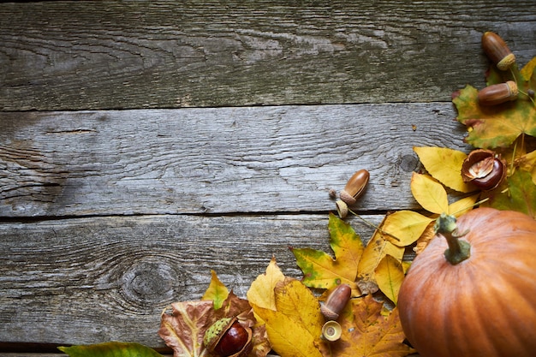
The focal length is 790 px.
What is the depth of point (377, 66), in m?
0.731
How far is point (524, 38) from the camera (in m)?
0.729
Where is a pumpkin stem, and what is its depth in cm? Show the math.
Location: (452, 239)
Edges: (442, 213), (461, 261)
Size in pixels = sqrt((461 - 442)^2 + (261 - 213)^2) = 52 px
Actual size: about 4.0 cm
Distance from the camera = focal length * actual size / size in pixels = 790 * 4.0 / 52 = 60.8 cm
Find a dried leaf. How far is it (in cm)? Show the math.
Location: (328, 264)
Edges: (307, 285), (354, 231)
Size in pixels = sqrt((354 - 307)^2 + (285 - 231)^2) = 72 px
Actual size: about 6.4 cm
Distance from the camera = focal length * actual size / size in pixels = 790 * 6.4 / 72 = 70.2 cm
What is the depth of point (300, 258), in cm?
69.9
